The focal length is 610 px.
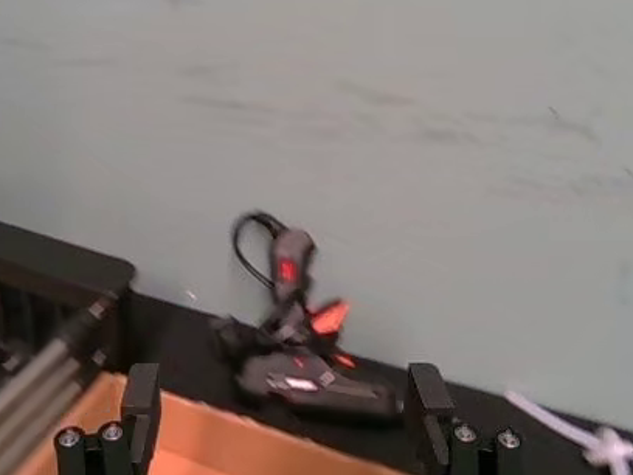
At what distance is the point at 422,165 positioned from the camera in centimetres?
34.1

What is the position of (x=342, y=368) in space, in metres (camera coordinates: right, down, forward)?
(0.014, 0.076, 0.364)

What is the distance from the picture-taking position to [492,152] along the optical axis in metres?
0.327

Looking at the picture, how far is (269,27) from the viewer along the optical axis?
0.329 metres

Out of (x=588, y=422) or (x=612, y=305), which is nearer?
(x=612, y=305)

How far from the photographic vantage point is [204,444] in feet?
1.057

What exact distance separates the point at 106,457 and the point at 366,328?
0.271 metres

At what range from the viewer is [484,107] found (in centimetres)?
31.7

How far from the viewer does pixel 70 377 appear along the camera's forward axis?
29.9 cm

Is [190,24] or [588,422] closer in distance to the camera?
[190,24]

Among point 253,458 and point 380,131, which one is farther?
point 380,131

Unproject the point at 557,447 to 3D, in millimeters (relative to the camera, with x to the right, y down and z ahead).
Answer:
(138, 120, 371)

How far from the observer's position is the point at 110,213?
0.428m

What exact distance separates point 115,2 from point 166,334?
8.64 inches

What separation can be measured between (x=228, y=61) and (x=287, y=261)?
12.2 cm

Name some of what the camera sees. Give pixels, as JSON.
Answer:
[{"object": "white zip tie", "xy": [593, 454]}]

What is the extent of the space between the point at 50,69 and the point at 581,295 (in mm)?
354

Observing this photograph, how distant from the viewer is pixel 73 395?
30.3 centimetres
